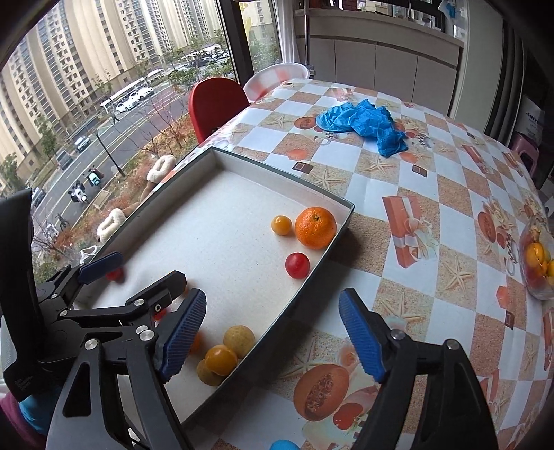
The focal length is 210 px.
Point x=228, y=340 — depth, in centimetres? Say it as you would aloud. fifteen centimetres
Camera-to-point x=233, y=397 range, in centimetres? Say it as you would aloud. fourteen centimetres
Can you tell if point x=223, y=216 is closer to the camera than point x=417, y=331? no
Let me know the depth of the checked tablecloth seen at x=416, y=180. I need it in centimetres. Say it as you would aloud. twenty-four centimetres
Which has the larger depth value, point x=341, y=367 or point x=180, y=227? point x=180, y=227
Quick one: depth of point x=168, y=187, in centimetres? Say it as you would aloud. twenty-five centimetres
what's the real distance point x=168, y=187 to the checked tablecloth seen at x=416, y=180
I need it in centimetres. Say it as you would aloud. thirty-four centimetres
